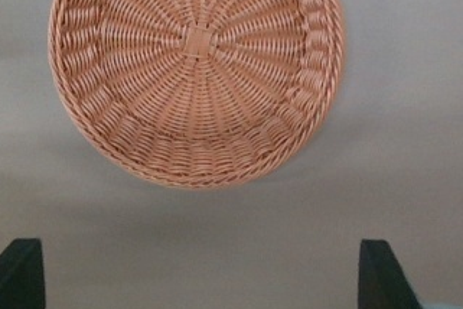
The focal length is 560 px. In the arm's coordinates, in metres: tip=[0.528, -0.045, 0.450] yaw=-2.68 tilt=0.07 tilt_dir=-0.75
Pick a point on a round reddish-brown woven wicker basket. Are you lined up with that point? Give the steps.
Round reddish-brown woven wicker basket: pixel (196, 39)
Spot straight below the gripper: (243, 77)
Gap right in the picture ~ -0.049 m
Gap up in the picture ~ 0.040 m
Picture right, in the arm's axes = (cos(yaw), sin(yaw)) = (cos(-2.68), sin(-2.68)) = (-0.895, -0.445)
Picture up, in the arm's axes = (-sin(yaw), cos(yaw)) = (0.445, -0.895)
Move = gap right * picture right + gap up * picture up = -0.049 * (-0.895, -0.445) + 0.040 * (0.445, -0.895) = (0.062, -0.014) m
Target = tip + move = (0.528, -0.045) + (0.062, -0.014) = (0.590, -0.059) m
Distance to move = sqrt(0.062**2 + (-0.014)**2) = 0.064 m
Lined up (within 0.02 m)? 0.064 >= 0.02, so no
